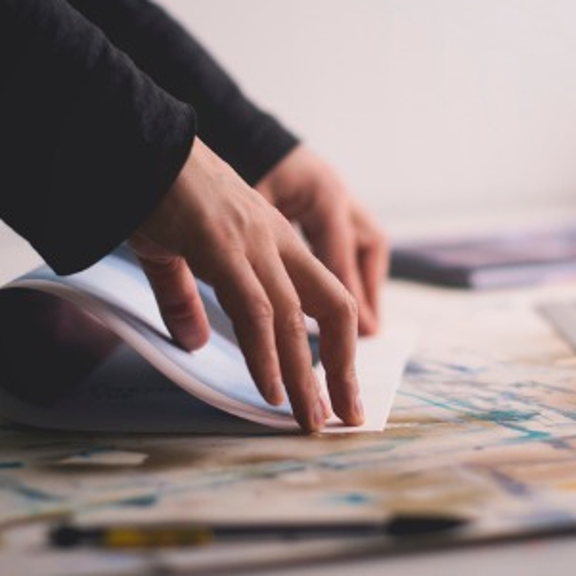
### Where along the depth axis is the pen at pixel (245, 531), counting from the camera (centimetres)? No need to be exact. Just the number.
76

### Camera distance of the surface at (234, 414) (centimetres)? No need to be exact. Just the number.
90

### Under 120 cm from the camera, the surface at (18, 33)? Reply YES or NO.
YES

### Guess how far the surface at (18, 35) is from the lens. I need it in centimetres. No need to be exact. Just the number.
85

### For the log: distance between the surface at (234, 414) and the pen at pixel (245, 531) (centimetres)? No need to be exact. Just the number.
14

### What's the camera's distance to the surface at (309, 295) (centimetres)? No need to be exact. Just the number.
91

